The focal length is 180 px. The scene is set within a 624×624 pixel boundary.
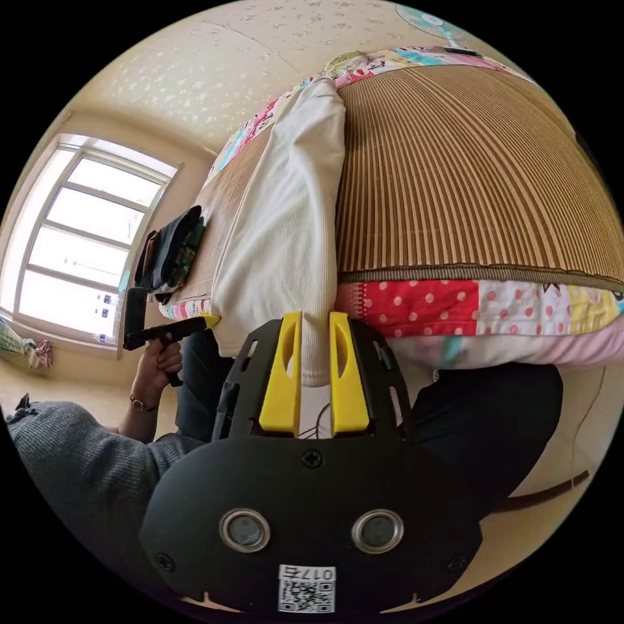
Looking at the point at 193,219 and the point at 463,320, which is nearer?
the point at 463,320

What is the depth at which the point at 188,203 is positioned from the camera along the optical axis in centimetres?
124.5

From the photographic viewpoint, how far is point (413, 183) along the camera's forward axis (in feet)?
0.51

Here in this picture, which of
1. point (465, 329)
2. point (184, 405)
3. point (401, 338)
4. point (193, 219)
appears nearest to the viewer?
point (465, 329)

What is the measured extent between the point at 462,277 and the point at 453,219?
6.2 centimetres

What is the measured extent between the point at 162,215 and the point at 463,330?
1.95 m

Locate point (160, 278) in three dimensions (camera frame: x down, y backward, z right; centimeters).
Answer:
(-14.2, -50.3, -53.5)

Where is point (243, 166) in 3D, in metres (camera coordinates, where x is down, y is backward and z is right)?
(-0.580, -0.524, -0.263)

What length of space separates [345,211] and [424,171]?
0.373ft

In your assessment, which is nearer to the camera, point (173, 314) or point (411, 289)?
point (411, 289)

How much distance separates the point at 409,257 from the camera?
149 millimetres

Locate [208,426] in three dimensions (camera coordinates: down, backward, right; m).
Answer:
(0.244, -0.338, -0.237)

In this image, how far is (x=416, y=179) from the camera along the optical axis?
155mm

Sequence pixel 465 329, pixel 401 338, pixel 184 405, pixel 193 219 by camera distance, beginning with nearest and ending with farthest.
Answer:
pixel 465 329
pixel 401 338
pixel 184 405
pixel 193 219

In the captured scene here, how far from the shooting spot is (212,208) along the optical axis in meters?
0.61

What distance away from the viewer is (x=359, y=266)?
174 millimetres

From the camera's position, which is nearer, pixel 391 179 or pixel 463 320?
pixel 463 320

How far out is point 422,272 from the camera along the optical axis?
14.0 centimetres

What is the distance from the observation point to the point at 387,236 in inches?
6.48

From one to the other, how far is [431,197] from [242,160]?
2.613ft

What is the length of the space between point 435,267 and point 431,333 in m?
0.06

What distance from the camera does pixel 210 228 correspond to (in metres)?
0.54

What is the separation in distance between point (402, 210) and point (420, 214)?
21 millimetres
